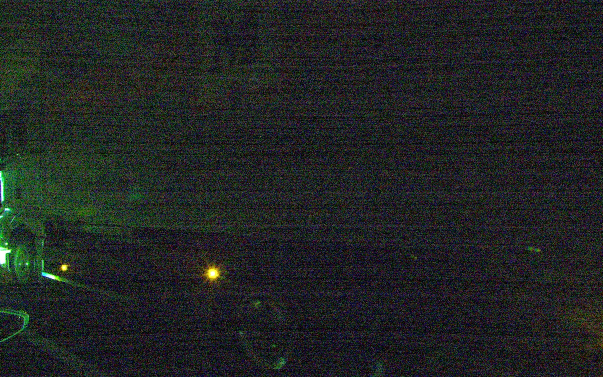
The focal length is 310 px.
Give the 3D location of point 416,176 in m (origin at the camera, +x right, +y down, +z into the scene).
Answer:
(0.63, -0.10, 1.69)

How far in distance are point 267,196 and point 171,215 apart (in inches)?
42.2

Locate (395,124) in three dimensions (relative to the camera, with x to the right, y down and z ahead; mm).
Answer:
(521, -373, 1715)

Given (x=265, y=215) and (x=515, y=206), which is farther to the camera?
(x=265, y=215)

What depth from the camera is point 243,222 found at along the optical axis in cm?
230

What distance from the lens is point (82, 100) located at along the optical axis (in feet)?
11.9

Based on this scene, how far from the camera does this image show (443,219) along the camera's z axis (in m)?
1.56

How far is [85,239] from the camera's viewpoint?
3932 mm

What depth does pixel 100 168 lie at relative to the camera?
3.40 meters

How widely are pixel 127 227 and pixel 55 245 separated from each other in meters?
1.99

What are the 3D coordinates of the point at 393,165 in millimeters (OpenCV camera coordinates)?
(515, -155, 1728)

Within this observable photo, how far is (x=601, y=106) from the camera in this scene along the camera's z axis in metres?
1.31

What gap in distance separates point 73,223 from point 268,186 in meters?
3.09

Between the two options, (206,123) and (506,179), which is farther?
(206,123)

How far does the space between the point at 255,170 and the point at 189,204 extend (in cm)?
75

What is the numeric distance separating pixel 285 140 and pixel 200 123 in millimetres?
864

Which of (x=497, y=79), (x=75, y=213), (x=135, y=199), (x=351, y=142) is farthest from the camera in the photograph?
(x=75, y=213)

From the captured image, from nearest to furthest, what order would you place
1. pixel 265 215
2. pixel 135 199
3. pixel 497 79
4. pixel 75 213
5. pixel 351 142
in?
pixel 497 79 → pixel 351 142 → pixel 265 215 → pixel 135 199 → pixel 75 213

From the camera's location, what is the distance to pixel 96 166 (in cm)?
342

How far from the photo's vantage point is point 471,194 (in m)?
1.55

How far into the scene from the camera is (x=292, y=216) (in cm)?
208

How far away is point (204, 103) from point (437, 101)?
179cm

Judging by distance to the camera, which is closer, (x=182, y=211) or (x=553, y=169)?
(x=553, y=169)
